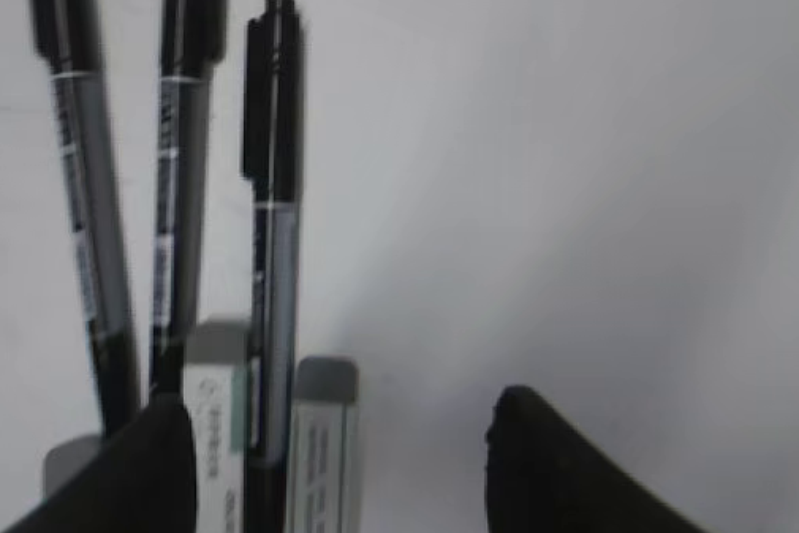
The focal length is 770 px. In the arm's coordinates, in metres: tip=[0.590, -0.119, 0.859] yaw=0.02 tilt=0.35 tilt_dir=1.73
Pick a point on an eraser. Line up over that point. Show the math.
Eraser: at (321, 487)
Where the gripper would land: (356, 369)
Gap right in the picture ≈ -0.009 m
Gap up in the picture ≈ -0.028 m
Picture right, in the arm's axes = (cos(yaw), sin(yaw)) = (cos(0.02), sin(0.02)) = (1.000, 0.020)
Picture up, in the arm's axes = (-sin(yaw), cos(yaw)) = (-0.020, 1.000)
Move = gap right × picture right + gap up × picture up = -0.009 × (1.000, 0.020) + (-0.028) × (-0.020, 1.000) = (-0.008, -0.028) m
Target = tip + move = (0.590, -0.119) + (-0.008, -0.028) = (0.582, -0.147) m
Distance to move = √((-0.008)² + (-0.028)²) = 0.029 m
Already lined up (within 0.02 m)? 0.029 ≥ 0.02, so no
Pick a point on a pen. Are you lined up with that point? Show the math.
Pen: at (269, 226)
Where the gripper would land: (356, 369)
Gap right in the picture ≈ -0.021 m
Gap up in the picture ≈ 0.035 m
Picture right, in the arm's axes = (cos(yaw), sin(yaw)) = (cos(0.02), sin(0.02)) = (1.000, 0.020)
Picture up, in the arm's axes = (-sin(yaw), cos(yaw)) = (-0.020, 1.000)
Move = gap right × picture right + gap up × picture up = -0.021 × (1.000, 0.020) + 0.035 × (-0.020, 1.000) = (-0.022, 0.035) m
Target = tip + move = (0.590, -0.119) + (-0.022, 0.035) = (0.568, -0.084) m
Distance to move = √((-0.022)² + 0.035²) = 0.041 m
Lined up (within 0.02 m)? 0.041 ≥ 0.02, so no
